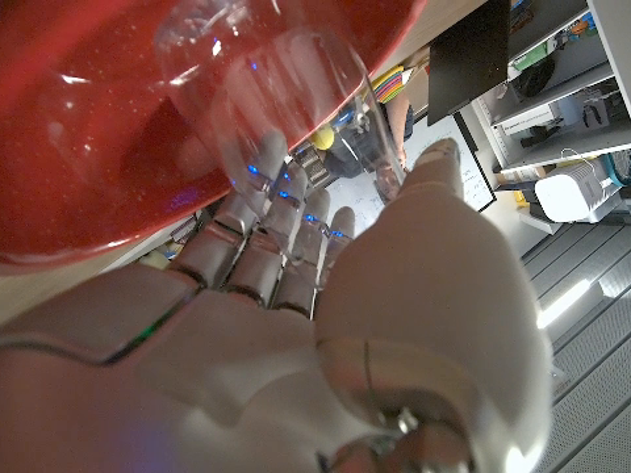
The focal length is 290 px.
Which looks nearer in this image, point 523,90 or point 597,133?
point 597,133

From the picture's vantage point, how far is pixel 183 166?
167 millimetres

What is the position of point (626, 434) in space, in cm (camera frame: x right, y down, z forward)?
(129.5, 76.2, 106.5)

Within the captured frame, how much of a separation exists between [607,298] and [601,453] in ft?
3.070

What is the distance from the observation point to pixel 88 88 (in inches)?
4.98

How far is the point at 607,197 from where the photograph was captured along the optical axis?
158.2cm

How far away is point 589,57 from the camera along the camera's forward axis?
1566mm

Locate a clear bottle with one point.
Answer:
(279,112)

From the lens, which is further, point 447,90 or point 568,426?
point 568,426

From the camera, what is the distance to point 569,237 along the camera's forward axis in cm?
221.0

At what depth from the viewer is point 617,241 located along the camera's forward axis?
74.04 inches

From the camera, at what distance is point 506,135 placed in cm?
206.4

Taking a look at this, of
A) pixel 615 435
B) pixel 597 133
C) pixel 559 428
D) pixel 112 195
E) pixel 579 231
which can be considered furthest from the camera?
pixel 579 231

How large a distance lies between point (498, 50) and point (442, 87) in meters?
0.191

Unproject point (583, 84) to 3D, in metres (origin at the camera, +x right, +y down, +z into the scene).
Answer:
(1.446, -0.758, 1.443)

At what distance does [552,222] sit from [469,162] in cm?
78.1

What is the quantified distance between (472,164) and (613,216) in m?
1.194

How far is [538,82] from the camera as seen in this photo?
181.5 cm
